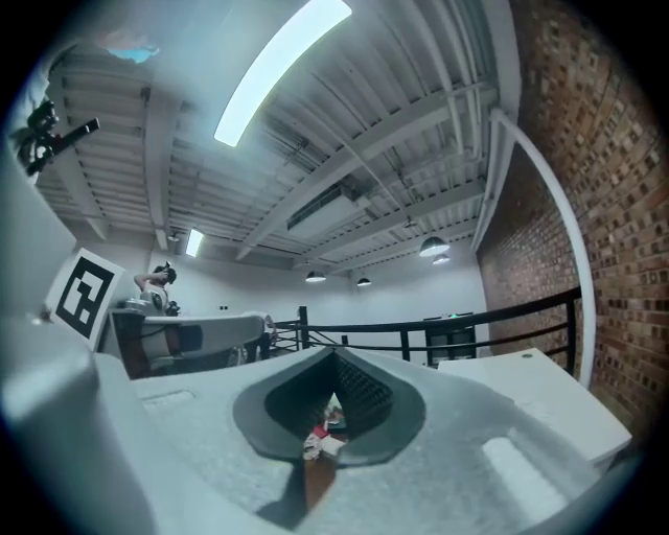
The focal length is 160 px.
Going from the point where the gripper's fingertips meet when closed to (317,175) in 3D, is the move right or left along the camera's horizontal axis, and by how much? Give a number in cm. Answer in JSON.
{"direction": "left", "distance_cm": 25.2}

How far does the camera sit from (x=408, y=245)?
472.5 cm

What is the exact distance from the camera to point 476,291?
4.36 metres

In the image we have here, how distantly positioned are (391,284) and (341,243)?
120.66 inches

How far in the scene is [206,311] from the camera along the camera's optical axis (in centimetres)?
316.9

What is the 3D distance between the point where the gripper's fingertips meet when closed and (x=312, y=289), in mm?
5616

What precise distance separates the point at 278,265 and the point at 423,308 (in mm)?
5249

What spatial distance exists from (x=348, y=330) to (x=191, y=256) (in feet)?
13.45

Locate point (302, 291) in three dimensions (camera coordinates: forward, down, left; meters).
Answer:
(5.335, 0.728, 1.180)

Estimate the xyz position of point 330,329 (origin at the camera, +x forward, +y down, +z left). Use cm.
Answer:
(184.0, 72.1, 7.5)

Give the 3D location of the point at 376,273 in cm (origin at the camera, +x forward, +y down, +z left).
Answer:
(628.9, 13.9, -160.6)

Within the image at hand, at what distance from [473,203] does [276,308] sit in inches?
233.24

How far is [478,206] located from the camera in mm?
2964

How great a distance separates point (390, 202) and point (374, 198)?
0.73 metres

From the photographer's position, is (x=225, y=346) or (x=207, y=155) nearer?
(x=225, y=346)

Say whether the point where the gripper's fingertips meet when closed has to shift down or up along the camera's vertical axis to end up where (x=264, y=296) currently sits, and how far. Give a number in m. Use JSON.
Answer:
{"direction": "down", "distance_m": 0.717}

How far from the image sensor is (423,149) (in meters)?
1.68

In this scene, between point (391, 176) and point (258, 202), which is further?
point (258, 202)

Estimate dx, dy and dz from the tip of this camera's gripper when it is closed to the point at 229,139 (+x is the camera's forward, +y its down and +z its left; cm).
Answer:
(72.4, -100.8, 78.0)

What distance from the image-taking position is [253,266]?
426.6 cm

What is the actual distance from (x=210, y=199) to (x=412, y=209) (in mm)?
3679

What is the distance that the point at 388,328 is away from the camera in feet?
4.55

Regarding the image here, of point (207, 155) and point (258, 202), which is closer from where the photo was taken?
point (207, 155)

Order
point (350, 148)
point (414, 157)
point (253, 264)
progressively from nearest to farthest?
1. point (350, 148)
2. point (414, 157)
3. point (253, 264)

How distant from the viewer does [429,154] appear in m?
1.71

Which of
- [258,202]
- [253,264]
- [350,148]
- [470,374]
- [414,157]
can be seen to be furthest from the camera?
[253,264]

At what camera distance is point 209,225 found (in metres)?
2.74
